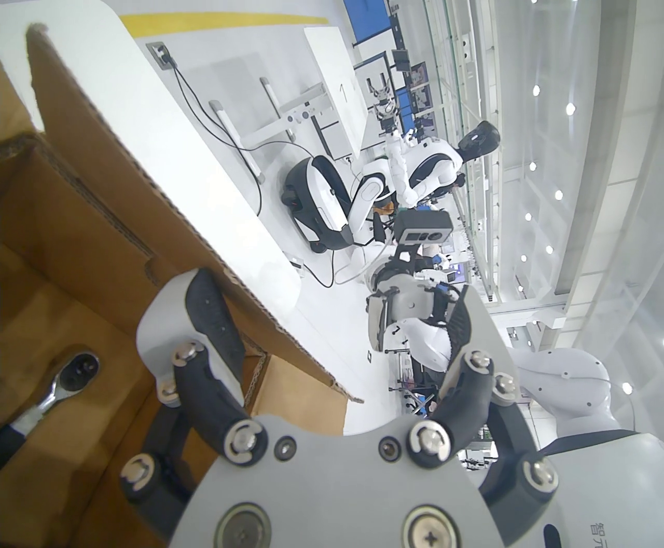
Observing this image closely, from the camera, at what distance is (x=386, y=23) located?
503.3cm

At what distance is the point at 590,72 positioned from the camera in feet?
13.827

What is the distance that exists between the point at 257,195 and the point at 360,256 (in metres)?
1.963

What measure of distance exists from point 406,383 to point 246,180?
3732mm

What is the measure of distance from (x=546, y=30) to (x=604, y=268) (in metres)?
5.577

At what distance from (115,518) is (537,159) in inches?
344.24

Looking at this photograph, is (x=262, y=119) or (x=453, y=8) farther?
(x=453, y=8)

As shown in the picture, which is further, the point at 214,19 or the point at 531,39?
the point at 531,39

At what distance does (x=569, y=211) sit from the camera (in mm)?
5672

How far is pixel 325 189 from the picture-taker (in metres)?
1.737

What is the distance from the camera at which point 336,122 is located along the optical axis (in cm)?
257.5

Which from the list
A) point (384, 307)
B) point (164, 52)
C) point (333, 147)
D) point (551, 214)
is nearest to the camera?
point (384, 307)

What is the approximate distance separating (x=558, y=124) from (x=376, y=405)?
7274mm

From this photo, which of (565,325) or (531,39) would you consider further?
(565,325)

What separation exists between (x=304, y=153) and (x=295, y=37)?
4.907ft

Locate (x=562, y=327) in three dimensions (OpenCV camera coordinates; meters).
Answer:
(6.099, 1.469, 6.451)

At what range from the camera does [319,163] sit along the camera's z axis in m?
1.858

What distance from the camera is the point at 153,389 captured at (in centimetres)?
26.6

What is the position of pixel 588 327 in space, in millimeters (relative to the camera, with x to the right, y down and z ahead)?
(6310, 1352, 5872)

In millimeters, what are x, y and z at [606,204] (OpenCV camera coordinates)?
(5684, -1485, 4804)

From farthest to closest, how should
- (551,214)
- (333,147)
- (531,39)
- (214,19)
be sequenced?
(551,214) > (531,39) > (333,147) > (214,19)

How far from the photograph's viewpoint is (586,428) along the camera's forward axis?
0.342 m

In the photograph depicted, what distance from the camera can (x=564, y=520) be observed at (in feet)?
0.860
